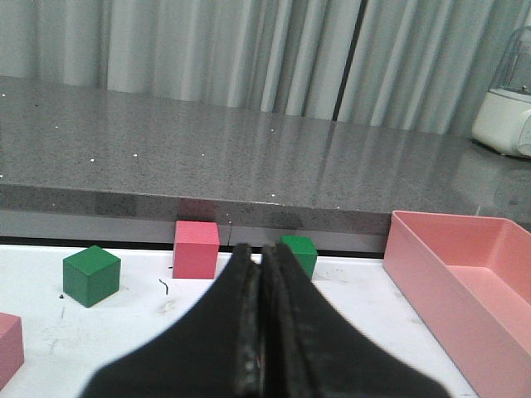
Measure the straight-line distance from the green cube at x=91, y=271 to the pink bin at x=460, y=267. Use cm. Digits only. 61.7
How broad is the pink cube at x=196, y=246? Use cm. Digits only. 6.0
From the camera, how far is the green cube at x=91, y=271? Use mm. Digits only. 483
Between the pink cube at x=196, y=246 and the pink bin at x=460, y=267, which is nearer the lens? pink cube
